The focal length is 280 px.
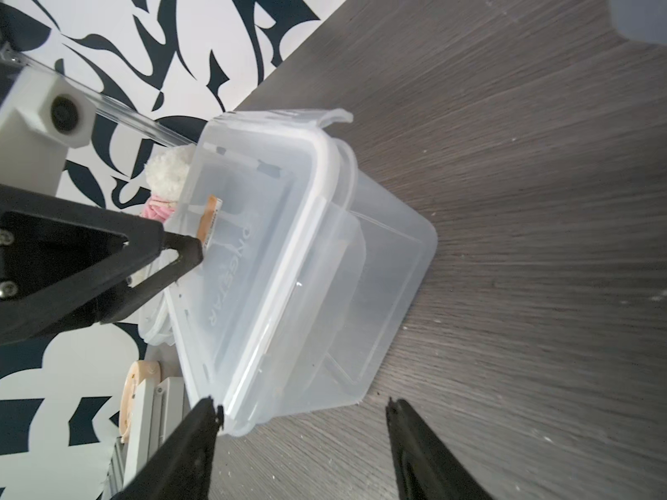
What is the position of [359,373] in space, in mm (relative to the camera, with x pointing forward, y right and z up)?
(179, 16, -73)

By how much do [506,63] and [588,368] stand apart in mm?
163

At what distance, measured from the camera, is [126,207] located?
674 millimetres

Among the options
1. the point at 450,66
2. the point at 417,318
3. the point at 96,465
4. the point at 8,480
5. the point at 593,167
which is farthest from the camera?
the point at 96,465

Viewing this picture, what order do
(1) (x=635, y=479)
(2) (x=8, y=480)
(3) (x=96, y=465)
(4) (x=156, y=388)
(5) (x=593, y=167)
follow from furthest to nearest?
(3) (x=96, y=465) → (2) (x=8, y=480) → (4) (x=156, y=388) → (5) (x=593, y=167) → (1) (x=635, y=479)

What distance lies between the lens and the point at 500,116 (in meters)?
0.177

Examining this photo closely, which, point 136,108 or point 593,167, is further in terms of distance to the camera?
point 136,108

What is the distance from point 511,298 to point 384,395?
3.71 inches

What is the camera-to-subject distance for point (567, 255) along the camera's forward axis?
5.47 inches

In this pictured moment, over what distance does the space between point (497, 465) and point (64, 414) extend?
83.5 centimetres

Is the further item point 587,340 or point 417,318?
point 417,318

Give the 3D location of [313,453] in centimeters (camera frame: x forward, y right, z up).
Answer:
(21.5, -1.7, -14.7)

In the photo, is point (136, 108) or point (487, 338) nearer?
point (487, 338)

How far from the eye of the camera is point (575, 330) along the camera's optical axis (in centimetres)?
13.1

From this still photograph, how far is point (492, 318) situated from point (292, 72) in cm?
39.6

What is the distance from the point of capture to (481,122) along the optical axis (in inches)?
7.26

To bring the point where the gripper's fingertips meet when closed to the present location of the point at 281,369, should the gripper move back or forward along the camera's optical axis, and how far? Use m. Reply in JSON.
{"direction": "forward", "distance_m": 0.028}

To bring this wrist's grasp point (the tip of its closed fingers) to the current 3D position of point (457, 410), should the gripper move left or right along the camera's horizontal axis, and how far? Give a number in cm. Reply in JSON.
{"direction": "right", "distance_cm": 7.2}

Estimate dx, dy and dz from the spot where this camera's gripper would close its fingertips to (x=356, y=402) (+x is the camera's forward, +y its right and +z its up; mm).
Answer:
(97, 22, -45)

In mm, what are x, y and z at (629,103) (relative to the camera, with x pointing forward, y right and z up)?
(138, 131, 61)

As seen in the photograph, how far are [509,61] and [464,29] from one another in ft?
0.171

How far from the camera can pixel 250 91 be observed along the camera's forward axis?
55.1 centimetres

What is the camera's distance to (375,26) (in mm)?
290

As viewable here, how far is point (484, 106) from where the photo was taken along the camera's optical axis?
0.186 metres

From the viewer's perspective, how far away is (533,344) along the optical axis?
139 millimetres

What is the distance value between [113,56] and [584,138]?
0.716m

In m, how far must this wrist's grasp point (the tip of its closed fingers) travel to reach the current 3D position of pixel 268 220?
0.076
